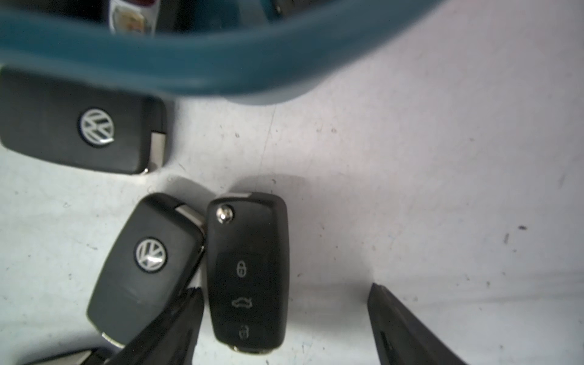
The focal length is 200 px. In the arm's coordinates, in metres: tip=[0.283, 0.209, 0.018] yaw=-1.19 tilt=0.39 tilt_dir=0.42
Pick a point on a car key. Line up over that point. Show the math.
Car key: pixel (248, 271)
Going straight down, the gripper lands at: (287, 299)
Gap right in the image ≈ -0.015 m
Gap up in the image ≈ 0.020 m
Image right, in the arm's axes = (cos(yaw), sin(yaw)) = (cos(-1.19), sin(-1.19)) = (0.372, -0.928)
Image up, in the arm's axes = (-sin(yaw), cos(yaw)) = (0.928, 0.372)
Move = gap right × image right + gap up × image up = -0.015 × (0.372, -0.928) + 0.020 × (0.928, 0.372) = (0.013, 0.021) m
Target = tip + move = (0.283, 0.209) + (0.013, 0.021) = (0.296, 0.230) m
Length of the move = √(0.013² + 0.021²) = 0.025 m
Already lined up (within 0.02 m)? 0.025 ≥ 0.02, so no
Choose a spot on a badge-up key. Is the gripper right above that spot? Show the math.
Badge-up key: pixel (145, 269)
Going straight down, the gripper lands at: (287, 299)
Gap right in the image ≈ -0.057 m
Gap up in the image ≈ 0.019 m
Image right, in the arm's axes = (cos(yaw), sin(yaw)) = (cos(-1.19), sin(-1.19)) = (0.372, -0.928)
Image up, in the arm's axes = (-sin(yaw), cos(yaw)) = (0.928, 0.372)
Move = gap right × image right + gap up × image up = -0.057 × (0.372, -0.928) + 0.019 × (0.928, 0.372) = (-0.004, 0.060) m
Target = tip + move = (0.283, 0.209) + (-0.004, 0.060) = (0.279, 0.269) m
Length of the move = √((-0.004)² + 0.060²) = 0.060 m
Lined up (within 0.02 m)? 0.060 ≥ 0.02, so no
